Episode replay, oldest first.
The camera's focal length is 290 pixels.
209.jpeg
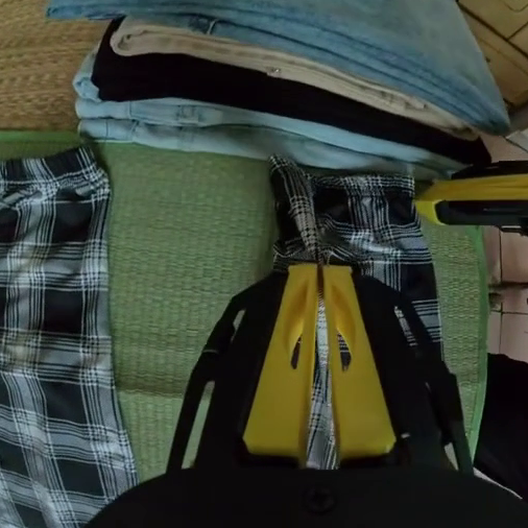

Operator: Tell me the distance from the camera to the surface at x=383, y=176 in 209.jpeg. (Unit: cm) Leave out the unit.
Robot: 38.0
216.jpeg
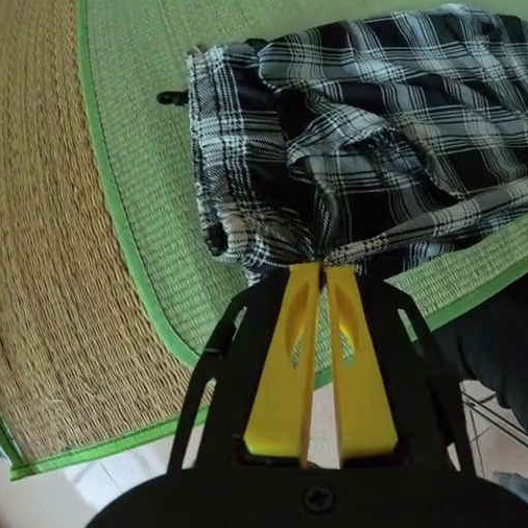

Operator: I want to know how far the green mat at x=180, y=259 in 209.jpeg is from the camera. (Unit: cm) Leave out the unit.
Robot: 37.2
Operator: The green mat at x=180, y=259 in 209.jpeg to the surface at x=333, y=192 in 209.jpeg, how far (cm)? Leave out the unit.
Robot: 22.1
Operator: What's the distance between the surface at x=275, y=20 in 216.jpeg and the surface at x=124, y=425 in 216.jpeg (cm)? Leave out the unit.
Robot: 65.2
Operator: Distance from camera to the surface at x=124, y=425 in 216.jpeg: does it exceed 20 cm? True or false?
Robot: true
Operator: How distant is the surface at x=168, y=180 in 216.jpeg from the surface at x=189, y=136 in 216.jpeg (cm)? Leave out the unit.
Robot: 6.7
